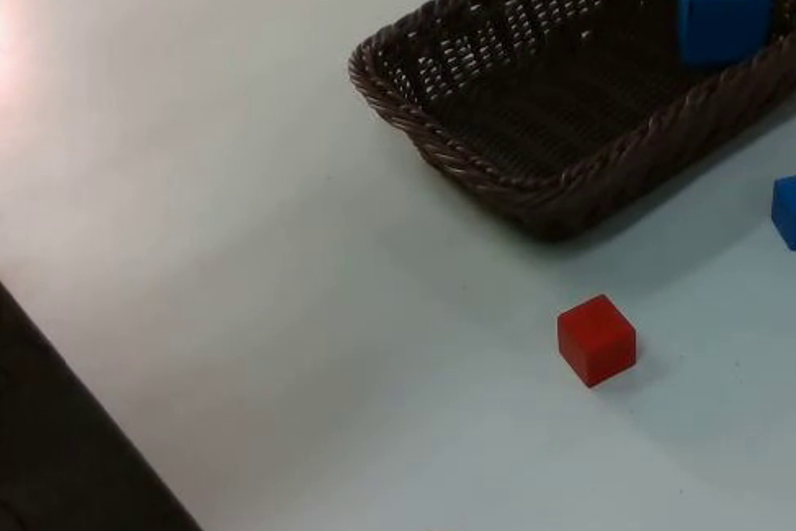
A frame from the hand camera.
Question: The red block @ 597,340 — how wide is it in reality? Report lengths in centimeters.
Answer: 3.9 cm

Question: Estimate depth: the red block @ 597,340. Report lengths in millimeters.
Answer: 484 mm

